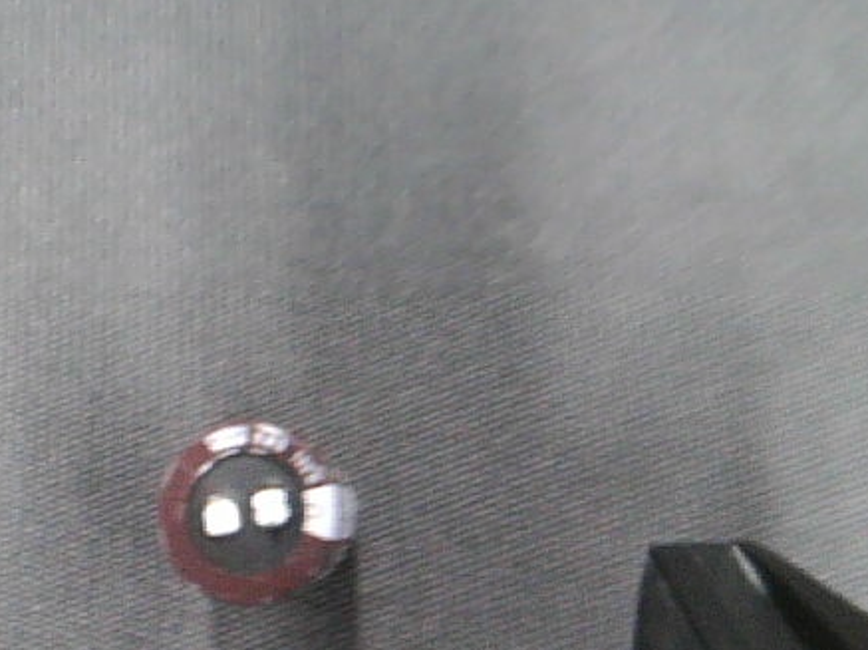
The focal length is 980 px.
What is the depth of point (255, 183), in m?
0.213
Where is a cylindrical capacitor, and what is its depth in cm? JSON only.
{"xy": [255, 507], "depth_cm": 16.5}
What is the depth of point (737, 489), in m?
0.194
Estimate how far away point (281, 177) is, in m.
0.213
